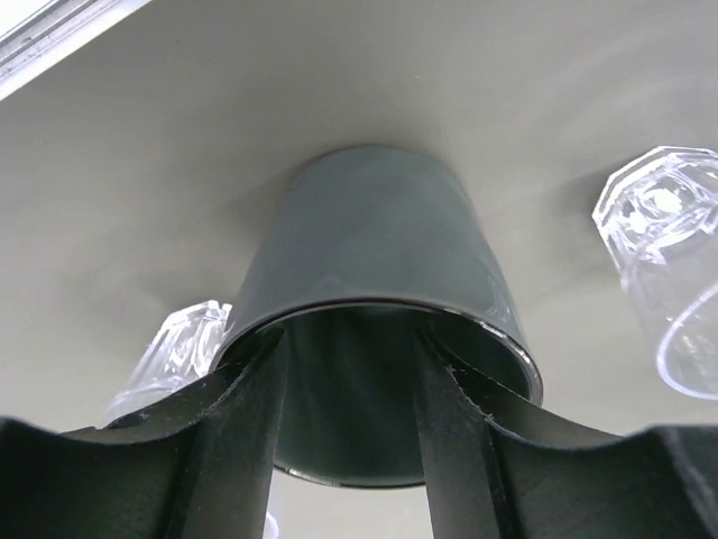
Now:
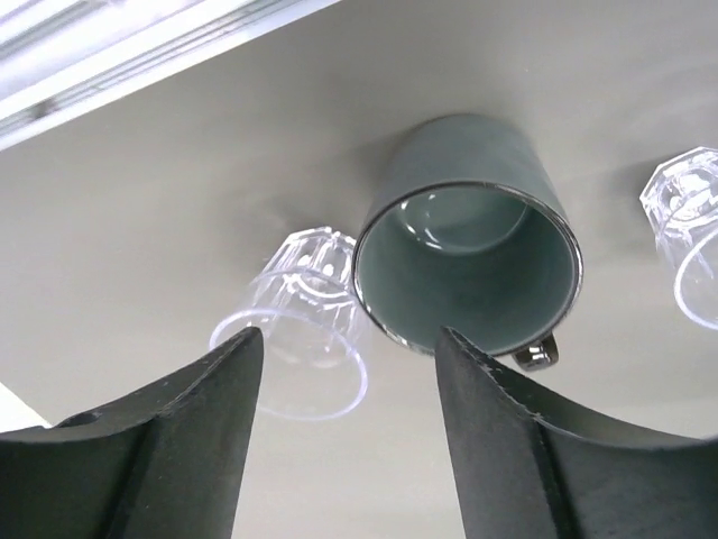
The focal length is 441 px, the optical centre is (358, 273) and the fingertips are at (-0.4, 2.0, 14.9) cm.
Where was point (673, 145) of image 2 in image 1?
[625, 148]
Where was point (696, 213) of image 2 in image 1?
[668, 232]
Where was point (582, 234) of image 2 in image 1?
[527, 267]
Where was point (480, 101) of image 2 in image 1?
[378, 126]
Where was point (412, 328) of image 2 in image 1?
[322, 463]
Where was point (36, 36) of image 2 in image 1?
out of view
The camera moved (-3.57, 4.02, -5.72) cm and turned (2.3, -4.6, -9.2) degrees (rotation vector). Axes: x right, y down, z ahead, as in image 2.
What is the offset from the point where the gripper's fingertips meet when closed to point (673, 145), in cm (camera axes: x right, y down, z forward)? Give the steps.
Match in image 1: (625, 148)
Lens distortion: small
Without the rotation = (625, 148) rotated by (-2.3, 4.6, 9.2) degrees = (690, 210)
Parallax in y = 210 − 145 = 65 px
Pixels from centre = 210 − 273 = -63 px
Depth = (focal length × move down − pixels from centre × move ahead) ÷ parallax = (441 × 4.02 − (-63) × (-5.72)) ÷ 65 = (1772.82 − 360.36) ÷ 65 = 1412.46 ÷ 65 = 21.7 cm
Right of the camera ≈ 15.7 cm
Down from the camera ≈ -6.4 cm
Offset = (right, down, depth) − fingertips = (15.7, -6.4, 21.7) − (-0.4, 2.0, 14.9) = (16.1, -8.4, 6.8) cm
Is that point where the fingertips would close? no
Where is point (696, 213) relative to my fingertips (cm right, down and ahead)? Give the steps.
Match in image 1: (668, 232)
Lens distortion: small
Without the rotation = (668, 232) rotated by (-2.3, 4.6, 9.2) degrees = (725, 304)
Parallax in y = 304 − 213 = 91 px
Pixels from centre = 304 − 273 = 31 px
Depth = (focal length × move down − pixels from centre × move ahead) ÷ parallax = (441 × 4.02 − 31 × (-5.72)) ÷ 91 = (1772.82 − (-177.32)) ÷ 91 = 1950.14 ÷ 91 = 21.4 cm
Right of the camera ≈ 16.6 cm
Down from the camera ≈ -2.9 cm
Offset = (right, down, depth) − fingertips = (16.6, -2.9, 21.4) − (-0.4, 2.0, 14.9) = (17.0, -4.9, 6.5) cm
Is that point where the fingertips would close? no
